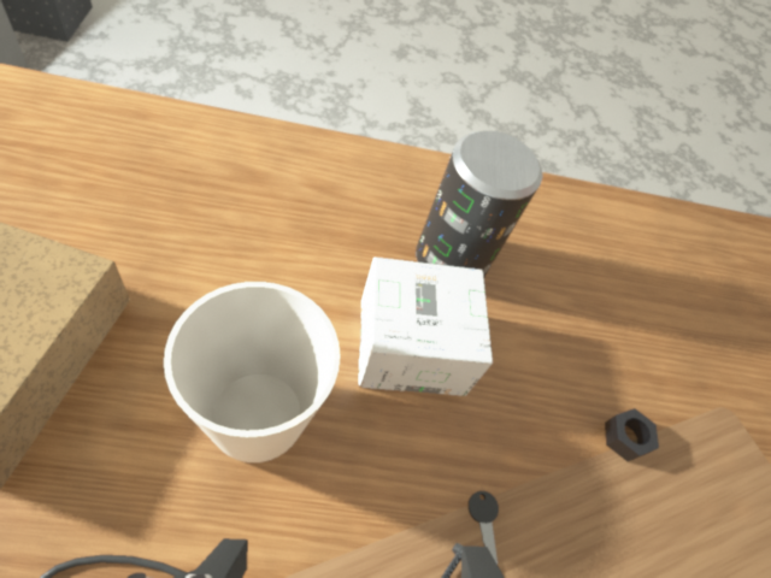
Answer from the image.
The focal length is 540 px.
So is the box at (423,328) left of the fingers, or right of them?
Right

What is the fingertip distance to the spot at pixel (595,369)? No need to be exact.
About 13 inches

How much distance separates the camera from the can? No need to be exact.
About 15 inches

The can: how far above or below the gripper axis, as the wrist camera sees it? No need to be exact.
5 inches up

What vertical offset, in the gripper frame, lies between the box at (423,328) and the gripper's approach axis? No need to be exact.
2 inches up

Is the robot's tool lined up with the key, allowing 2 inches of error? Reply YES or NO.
NO

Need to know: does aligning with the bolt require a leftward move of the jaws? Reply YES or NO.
NO

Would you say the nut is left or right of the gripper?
Right

